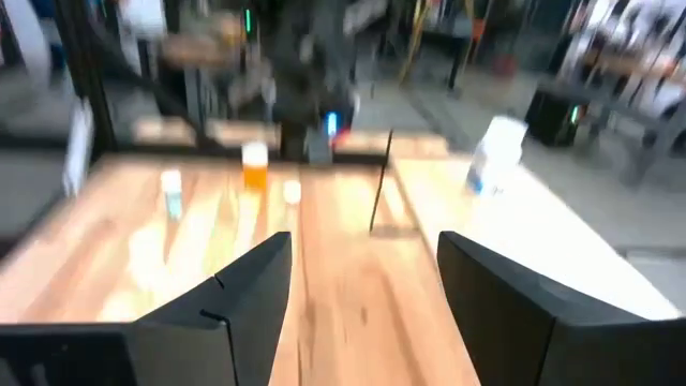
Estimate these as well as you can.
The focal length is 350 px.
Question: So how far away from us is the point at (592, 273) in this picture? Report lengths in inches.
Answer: approximately 11.9 in

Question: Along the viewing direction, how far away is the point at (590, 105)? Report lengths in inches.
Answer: approximately 110.9 in

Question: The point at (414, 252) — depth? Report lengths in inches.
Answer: approximately 20.5 in

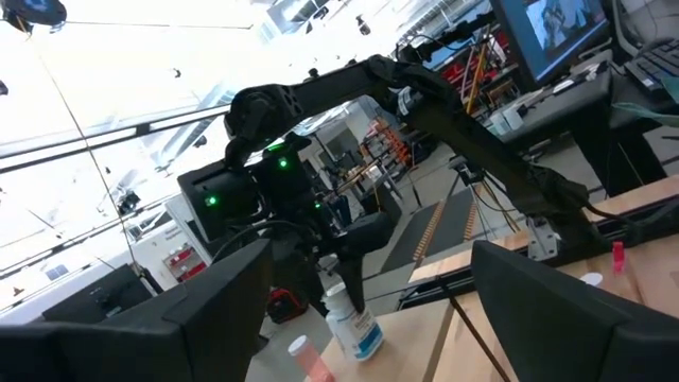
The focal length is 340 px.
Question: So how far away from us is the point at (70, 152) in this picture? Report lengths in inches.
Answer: approximately 108.3 in

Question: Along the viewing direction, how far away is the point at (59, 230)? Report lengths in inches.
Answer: approximately 149.0 in

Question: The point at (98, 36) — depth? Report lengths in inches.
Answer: approximately 120.0 in

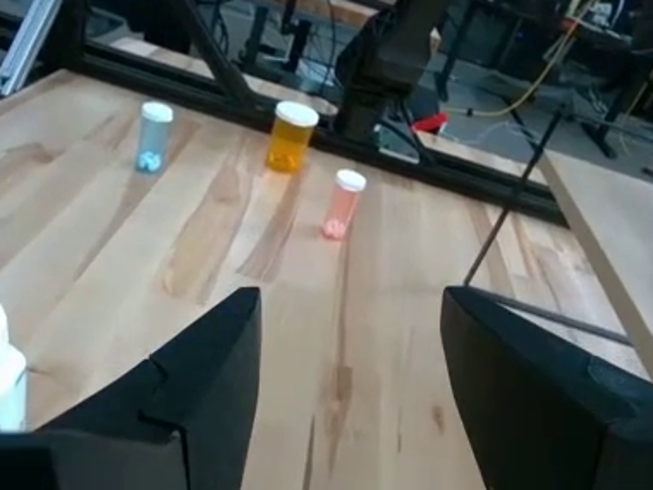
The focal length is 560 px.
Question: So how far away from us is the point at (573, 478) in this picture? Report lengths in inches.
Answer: approximately 2.7 in

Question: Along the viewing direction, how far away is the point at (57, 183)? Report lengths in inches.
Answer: approximately 18.5 in

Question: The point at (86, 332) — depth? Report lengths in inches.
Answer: approximately 13.7 in

